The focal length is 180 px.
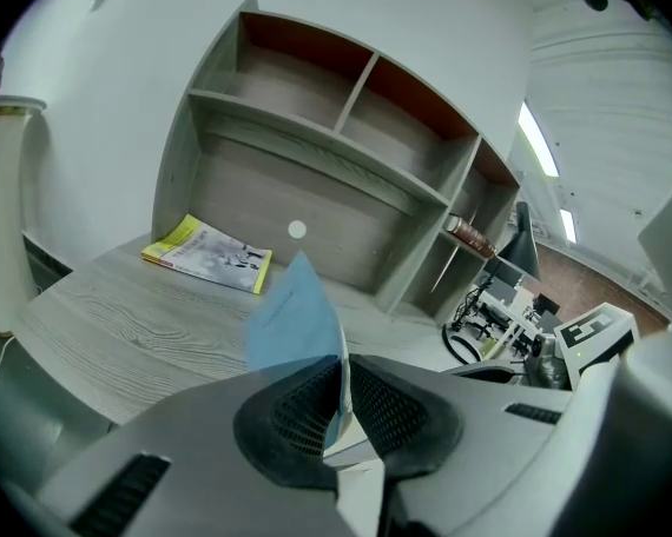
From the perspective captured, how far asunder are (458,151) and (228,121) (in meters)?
0.606

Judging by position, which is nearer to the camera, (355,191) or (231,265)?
(231,265)

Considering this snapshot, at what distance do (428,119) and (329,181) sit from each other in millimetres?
335

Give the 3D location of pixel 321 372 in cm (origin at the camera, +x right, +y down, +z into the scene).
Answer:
(-0.9, 5.8, 9.1)

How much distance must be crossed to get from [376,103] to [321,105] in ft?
0.491

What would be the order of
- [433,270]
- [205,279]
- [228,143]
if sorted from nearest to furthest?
[205,279]
[228,143]
[433,270]

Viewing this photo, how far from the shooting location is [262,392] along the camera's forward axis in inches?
2.50

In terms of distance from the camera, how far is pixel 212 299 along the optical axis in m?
0.283

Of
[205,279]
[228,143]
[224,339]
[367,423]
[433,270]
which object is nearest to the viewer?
[367,423]

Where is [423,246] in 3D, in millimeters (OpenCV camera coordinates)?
(229, -57, 431)

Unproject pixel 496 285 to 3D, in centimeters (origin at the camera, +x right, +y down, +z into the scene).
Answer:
(205.1, 23.1, 178.2)

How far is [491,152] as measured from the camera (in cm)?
33.8

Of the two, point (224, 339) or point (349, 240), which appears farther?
point (349, 240)

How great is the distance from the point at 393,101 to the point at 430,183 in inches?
10.17

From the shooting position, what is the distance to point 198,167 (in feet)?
1.204

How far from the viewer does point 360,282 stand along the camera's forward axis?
23.35 inches

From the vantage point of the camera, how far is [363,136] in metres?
0.404

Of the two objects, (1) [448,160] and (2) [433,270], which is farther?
(2) [433,270]

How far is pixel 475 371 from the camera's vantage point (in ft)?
0.487

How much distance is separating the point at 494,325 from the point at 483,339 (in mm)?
348

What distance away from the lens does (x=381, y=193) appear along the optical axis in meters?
0.461

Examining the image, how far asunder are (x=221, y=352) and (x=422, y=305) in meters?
0.695

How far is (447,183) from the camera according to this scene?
1.304ft
